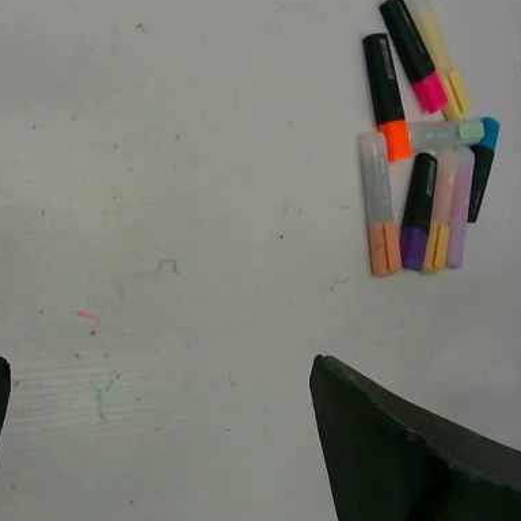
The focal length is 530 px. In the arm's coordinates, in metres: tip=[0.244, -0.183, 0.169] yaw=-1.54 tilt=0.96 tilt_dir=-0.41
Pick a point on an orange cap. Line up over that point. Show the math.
Orange cap: at (396, 133)
Where the gripper would land: (19, 320)
Gap right in the image ≈ 0.303 m
Gap up in the image ≈ 0.144 m
Image right, in the arm's axes = (cos(yaw), sin(yaw)) = (cos(-1.54), sin(-1.54)) = (0.031, -1.000)
Image up, in the arm's axes = (-sin(yaw), cos(yaw)) = (1.000, 0.031)
Move = gap right * image right + gap up * image up = 0.303 * (0.031, -1.000) + 0.144 * (1.000, 0.031) = (0.153, -0.299) m
Goal = tip + move = (0.244, -0.183) + (0.153, -0.299) = (0.397, -0.482) m
Length of the move = sqrt(0.153^2 + (-0.299)^2) = 0.336 m
Already lined up (within 0.02 m)? 0.336 >= 0.02, so no
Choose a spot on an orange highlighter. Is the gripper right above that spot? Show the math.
Orange highlighter: at (384, 253)
Where the gripper would land: (19, 320)
Gap right in the image ≈ 0.291 m
Gap up in the image ≈ 0.044 m
Image right, in the arm's axes = (cos(yaw), sin(yaw)) = (cos(-1.54), sin(-1.54)) = (0.031, -1.000)
Image up, in the arm's axes = (-sin(yaw), cos(yaw)) = (1.000, 0.031)
Move = gap right * image right + gap up * image up = 0.291 * (0.031, -1.000) + 0.044 * (1.000, 0.031) = (0.053, -0.290) m
Goal = tip + move = (0.244, -0.183) + (0.053, -0.290) = (0.297, -0.473) m
Length of the move = sqrt(0.053^2 + (-0.290)^2) = 0.295 m
Lined up (within 0.02 m)? 0.295 >= 0.02, so no
